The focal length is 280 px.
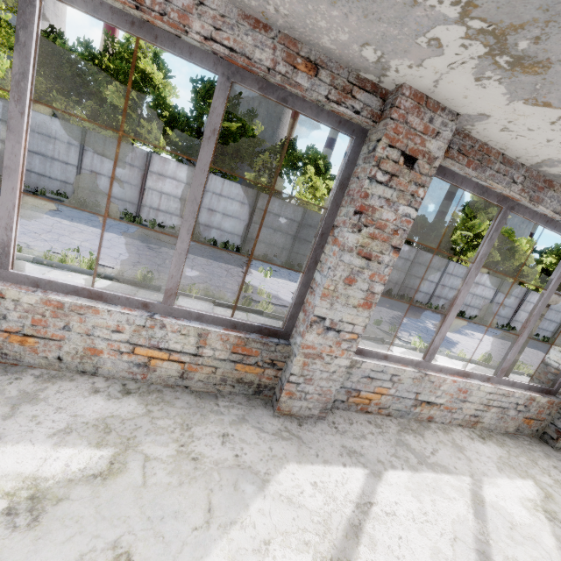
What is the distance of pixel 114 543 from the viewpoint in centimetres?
154

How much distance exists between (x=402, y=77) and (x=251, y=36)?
1.17 metres

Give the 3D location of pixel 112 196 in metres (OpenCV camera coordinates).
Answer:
(-9.00, -4.49, 15.04)

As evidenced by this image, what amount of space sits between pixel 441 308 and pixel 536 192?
21.6 meters

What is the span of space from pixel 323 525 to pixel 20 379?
265 centimetres

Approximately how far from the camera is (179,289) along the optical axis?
331 inches

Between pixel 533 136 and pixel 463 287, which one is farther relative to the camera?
pixel 463 287

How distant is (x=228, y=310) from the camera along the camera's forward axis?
8.13 m

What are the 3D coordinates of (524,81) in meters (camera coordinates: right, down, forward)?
(1.52, -1.24, 1.74)

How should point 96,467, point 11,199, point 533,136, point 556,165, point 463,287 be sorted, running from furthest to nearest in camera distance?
point 463,287 → point 556,165 → point 533,136 → point 11,199 → point 96,467

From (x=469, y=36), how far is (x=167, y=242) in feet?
44.3

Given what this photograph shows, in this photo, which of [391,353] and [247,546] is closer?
[247,546]

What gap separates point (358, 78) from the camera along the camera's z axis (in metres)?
2.29

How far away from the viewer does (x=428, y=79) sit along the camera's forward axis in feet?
6.72

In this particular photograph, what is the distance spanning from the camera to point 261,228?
56.4ft

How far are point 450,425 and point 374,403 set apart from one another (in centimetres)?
134

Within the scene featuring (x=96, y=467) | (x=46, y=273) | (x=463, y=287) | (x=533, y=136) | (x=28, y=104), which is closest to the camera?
(x=96, y=467)

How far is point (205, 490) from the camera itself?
1974 mm

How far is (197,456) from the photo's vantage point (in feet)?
7.21

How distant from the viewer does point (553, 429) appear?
4.27m

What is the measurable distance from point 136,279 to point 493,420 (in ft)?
28.0

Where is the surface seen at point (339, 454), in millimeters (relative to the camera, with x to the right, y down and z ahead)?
(570, 1677, 2703)
